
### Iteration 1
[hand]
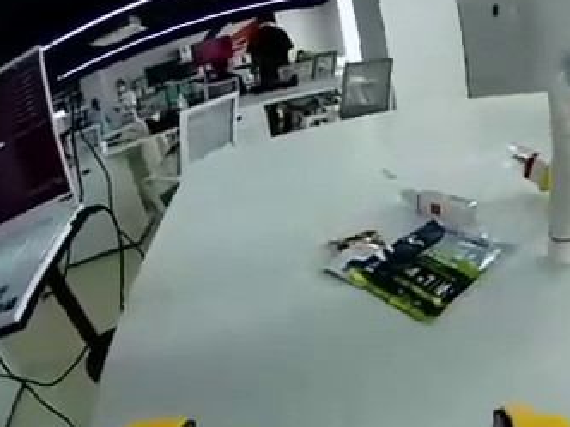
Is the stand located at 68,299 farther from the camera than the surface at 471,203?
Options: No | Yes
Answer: Yes
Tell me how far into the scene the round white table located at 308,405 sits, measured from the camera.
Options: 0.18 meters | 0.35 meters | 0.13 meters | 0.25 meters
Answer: 0.25 meters
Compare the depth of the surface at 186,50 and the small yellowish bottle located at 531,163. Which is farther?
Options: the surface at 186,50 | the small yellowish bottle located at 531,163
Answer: the surface at 186,50

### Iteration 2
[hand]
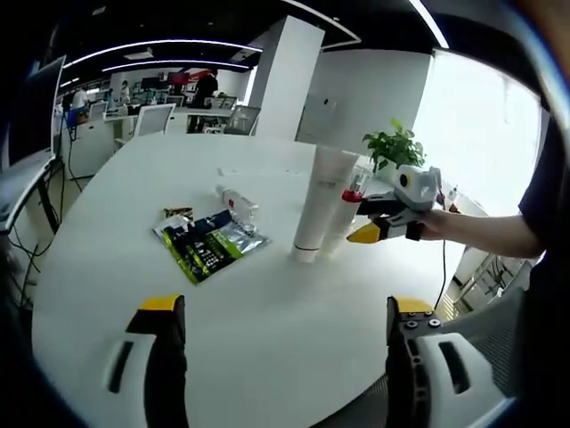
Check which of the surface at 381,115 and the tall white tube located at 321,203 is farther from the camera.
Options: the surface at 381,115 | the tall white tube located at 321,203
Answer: the surface at 381,115
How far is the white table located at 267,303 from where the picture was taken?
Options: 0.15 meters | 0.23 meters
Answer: 0.23 meters
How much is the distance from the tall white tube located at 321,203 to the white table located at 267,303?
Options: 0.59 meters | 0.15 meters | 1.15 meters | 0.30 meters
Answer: 0.15 meters
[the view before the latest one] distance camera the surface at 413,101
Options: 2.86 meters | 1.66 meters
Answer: 2.86 meters
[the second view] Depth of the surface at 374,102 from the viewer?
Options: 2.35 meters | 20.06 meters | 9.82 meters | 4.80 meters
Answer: 2.35 meters
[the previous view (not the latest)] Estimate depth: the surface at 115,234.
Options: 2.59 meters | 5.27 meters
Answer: 2.59 meters
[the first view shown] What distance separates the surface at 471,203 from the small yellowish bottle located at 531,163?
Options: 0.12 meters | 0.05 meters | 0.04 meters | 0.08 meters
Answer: 0.12 meters
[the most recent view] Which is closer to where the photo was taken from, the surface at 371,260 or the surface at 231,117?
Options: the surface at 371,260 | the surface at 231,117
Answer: the surface at 371,260
